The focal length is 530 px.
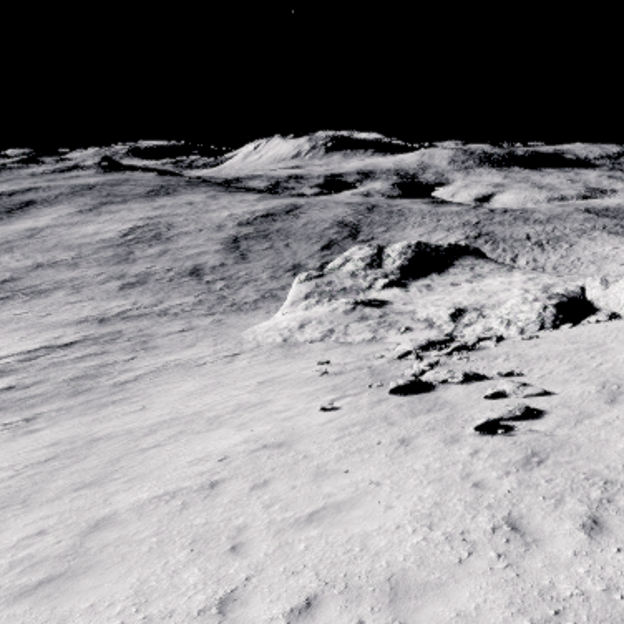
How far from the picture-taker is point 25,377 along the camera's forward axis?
1046 inches

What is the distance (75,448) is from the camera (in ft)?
49.9

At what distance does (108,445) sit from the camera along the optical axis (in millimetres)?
15064

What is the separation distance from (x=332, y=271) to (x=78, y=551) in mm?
39800

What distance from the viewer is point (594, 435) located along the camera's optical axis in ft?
34.5

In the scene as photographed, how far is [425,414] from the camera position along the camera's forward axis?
44.9 ft

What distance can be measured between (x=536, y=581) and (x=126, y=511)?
7.37 meters

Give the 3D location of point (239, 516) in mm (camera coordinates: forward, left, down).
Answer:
(9504, 1221, 3517)

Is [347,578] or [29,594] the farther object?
[29,594]

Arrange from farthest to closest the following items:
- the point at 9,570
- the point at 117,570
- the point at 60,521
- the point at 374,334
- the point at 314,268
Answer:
the point at 314,268, the point at 374,334, the point at 60,521, the point at 9,570, the point at 117,570

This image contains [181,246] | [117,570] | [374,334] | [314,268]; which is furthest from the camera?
[181,246]

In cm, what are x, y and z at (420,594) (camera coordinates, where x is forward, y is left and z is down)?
(654, -132, 337)

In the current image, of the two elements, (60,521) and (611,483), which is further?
(60,521)

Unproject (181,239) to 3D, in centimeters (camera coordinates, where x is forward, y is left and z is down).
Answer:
(8017, 1937, -1105)

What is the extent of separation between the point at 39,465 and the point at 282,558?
357 inches

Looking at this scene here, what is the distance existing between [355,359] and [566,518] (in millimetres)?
16474

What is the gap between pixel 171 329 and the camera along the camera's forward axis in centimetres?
3795

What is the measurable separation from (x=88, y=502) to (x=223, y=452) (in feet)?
10.1

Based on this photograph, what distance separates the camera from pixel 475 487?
359 inches

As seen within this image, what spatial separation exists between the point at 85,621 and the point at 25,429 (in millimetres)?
12476

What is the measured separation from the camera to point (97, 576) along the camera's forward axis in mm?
8280

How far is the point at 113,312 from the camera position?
45629 mm

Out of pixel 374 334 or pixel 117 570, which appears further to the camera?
pixel 374 334
